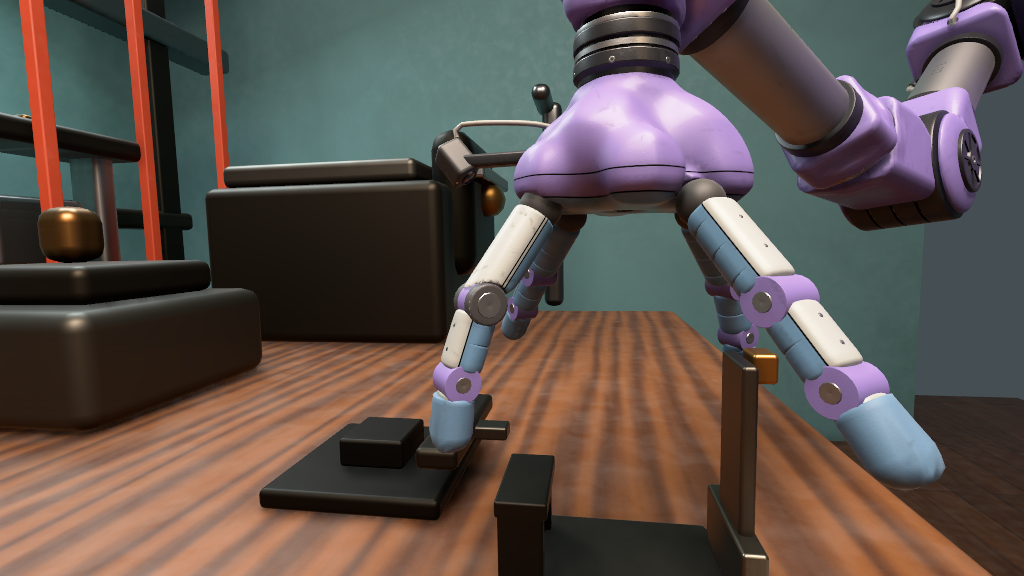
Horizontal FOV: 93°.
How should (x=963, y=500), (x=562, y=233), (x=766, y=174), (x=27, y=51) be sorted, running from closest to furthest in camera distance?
(x=562, y=233) → (x=27, y=51) → (x=963, y=500) → (x=766, y=174)

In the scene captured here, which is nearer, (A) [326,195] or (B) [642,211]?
(B) [642,211]

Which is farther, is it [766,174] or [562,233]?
[766,174]

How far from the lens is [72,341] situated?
0.643 metres

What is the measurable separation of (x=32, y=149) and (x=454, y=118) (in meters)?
1.775

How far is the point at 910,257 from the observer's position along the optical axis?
2.360 metres

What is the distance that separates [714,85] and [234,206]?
2.239m

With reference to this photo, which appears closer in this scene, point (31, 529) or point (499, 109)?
point (31, 529)

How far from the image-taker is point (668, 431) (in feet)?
2.086

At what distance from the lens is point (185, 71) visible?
2870 millimetres

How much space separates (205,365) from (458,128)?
77.1cm

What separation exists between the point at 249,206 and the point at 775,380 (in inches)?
50.64

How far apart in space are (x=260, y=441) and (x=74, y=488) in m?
0.180

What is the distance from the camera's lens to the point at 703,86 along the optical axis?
243.5 centimetres

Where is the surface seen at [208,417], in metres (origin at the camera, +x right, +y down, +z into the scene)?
(-0.452, 0.193, 0.722)

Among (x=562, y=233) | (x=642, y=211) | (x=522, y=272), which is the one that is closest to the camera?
(x=522, y=272)

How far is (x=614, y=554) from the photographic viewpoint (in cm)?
36.9

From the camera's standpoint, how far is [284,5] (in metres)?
2.738

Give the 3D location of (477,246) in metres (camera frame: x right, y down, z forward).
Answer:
(-0.095, -0.114, 1.337)

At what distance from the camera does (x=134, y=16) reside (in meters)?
1.396

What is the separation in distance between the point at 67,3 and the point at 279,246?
1164 mm

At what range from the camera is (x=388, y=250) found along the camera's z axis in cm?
119.7

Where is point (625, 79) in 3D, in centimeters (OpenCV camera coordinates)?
(5.9, -10.9, 25.3)
